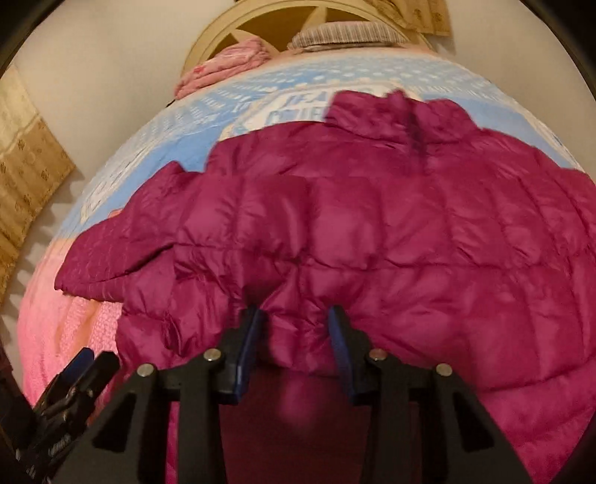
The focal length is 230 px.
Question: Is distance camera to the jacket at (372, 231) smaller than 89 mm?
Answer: Nope.

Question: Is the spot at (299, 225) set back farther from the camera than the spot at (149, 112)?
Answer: Nope.

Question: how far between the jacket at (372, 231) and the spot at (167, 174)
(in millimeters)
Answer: 222 mm.

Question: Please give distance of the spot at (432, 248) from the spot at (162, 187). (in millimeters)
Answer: 255 mm.

